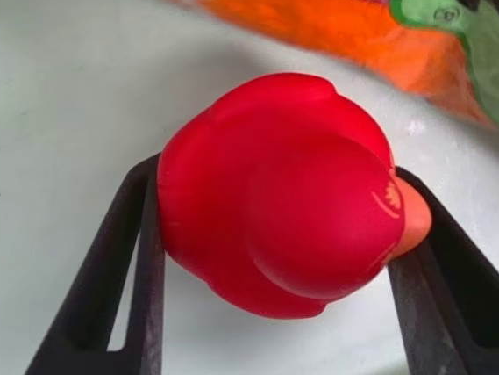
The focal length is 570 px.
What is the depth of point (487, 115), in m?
0.109
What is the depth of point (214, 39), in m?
0.135
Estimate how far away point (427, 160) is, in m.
0.142
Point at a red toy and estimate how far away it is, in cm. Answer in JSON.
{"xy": [289, 211], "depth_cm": 10.0}
